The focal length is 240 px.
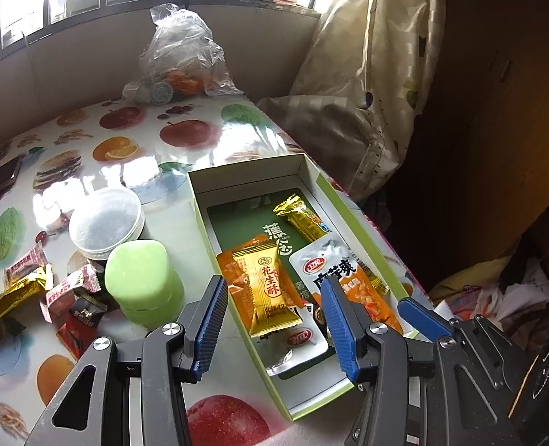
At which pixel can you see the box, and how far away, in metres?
[347, 208], 0.252 metres

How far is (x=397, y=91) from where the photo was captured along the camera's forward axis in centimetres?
49.3

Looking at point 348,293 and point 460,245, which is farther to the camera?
point 460,245

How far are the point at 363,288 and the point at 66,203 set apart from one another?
0.352m

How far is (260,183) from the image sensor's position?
0.968ft

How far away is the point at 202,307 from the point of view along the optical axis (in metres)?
0.092

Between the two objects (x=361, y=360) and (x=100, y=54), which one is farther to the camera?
(x=100, y=54)

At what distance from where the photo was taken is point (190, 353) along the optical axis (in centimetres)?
7.0

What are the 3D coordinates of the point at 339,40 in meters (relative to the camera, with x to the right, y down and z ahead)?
(0.187, -0.516, 0.530)

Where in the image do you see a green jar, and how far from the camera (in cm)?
(144, 283), 13.6 cm

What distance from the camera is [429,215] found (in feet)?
2.615

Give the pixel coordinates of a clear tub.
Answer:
(106, 224)

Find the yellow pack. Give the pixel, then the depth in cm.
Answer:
(270, 291), 17.8 cm

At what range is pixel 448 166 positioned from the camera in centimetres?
68.6

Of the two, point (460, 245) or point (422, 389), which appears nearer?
point (422, 389)

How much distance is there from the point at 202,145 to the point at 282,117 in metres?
0.352

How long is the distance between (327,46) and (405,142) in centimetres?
34.9

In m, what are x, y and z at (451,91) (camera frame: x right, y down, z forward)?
(0.573, -0.419, 0.540)

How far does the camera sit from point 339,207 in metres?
0.263

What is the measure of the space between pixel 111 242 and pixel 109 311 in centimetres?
7.3

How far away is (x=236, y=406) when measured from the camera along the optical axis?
0.492 ft
